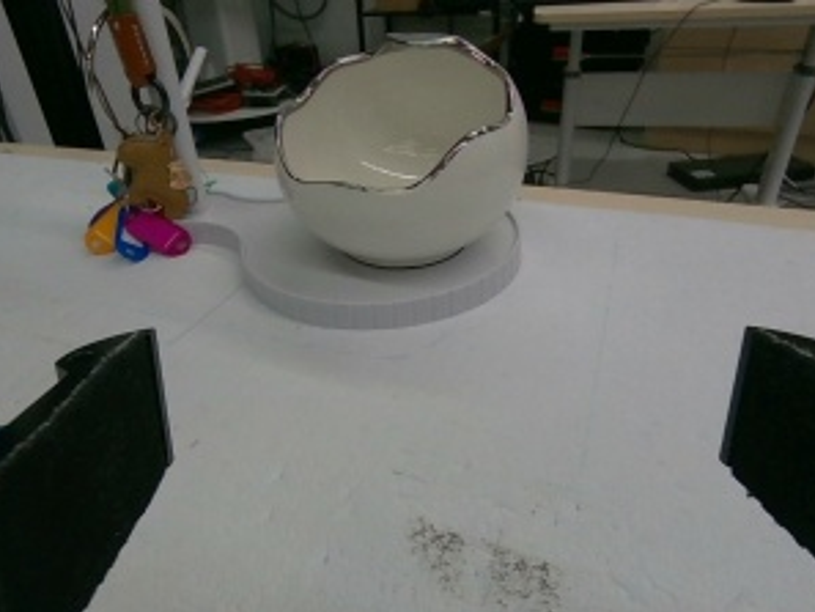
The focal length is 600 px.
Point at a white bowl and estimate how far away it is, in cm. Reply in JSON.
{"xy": [404, 127], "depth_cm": 35.7}
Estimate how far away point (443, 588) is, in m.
0.18
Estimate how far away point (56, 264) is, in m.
0.39
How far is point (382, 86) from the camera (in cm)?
34.5
